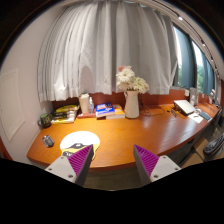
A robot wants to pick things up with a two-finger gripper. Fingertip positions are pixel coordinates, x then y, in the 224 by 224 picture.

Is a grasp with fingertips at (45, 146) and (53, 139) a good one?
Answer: Yes

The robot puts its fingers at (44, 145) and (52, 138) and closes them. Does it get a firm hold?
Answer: Yes

